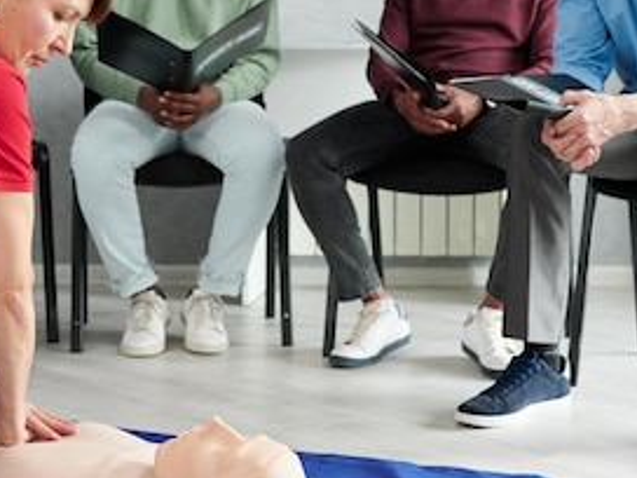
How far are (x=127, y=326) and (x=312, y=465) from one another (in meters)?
1.29

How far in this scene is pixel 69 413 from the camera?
9.98 feet

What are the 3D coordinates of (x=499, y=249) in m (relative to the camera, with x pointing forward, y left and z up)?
(3.61, -0.41, -0.02)

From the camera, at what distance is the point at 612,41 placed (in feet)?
10.6

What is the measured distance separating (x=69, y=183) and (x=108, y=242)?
1.32 metres

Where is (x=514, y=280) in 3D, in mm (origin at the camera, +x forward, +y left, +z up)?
(3029, -369, -77)

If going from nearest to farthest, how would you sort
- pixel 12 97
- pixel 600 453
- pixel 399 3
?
pixel 12 97 → pixel 600 453 → pixel 399 3

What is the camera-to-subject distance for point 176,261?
510cm

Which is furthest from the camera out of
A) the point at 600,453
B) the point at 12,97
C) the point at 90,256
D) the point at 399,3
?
the point at 90,256

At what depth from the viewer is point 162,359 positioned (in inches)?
144

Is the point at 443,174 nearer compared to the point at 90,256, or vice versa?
the point at 443,174

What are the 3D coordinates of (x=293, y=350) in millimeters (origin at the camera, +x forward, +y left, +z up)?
(3797, 59, -266)

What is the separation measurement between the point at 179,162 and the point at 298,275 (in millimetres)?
1384

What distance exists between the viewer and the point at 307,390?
3.30 metres

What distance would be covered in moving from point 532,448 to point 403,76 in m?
1.02

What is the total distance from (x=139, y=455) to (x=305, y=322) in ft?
7.44

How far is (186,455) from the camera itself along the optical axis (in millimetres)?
1901

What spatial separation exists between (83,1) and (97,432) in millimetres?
576

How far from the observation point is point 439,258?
5.10 meters

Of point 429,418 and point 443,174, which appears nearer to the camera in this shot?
point 429,418

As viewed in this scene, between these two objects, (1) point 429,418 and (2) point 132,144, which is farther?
(2) point 132,144

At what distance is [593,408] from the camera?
3123mm

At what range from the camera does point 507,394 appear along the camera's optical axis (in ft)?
9.83
